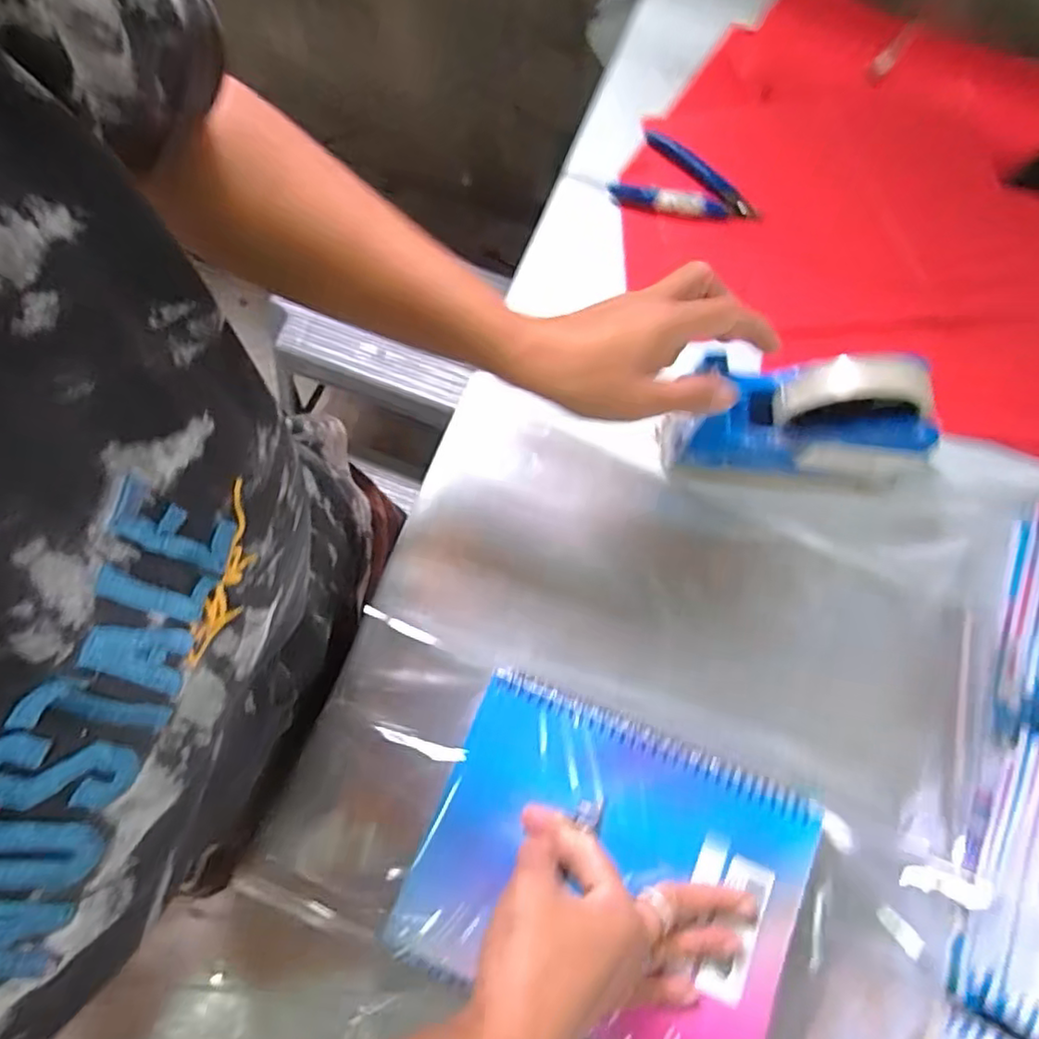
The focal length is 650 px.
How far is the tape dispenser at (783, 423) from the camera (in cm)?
42.2
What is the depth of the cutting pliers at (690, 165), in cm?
52.6
